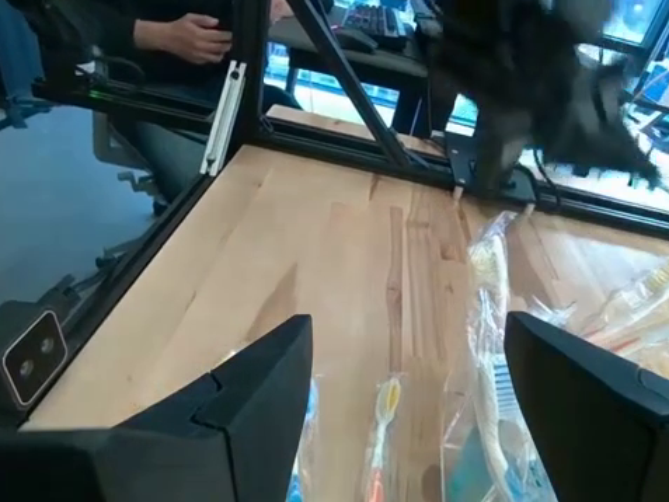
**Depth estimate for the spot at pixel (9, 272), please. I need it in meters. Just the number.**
1.5

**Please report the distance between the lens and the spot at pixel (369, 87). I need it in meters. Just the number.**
1.0

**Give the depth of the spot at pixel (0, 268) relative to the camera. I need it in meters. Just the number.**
1.5

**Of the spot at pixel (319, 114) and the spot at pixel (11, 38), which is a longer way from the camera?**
spot at pixel (11, 38)

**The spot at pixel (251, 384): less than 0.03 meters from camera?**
no

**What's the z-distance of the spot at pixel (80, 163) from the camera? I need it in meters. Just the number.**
2.1

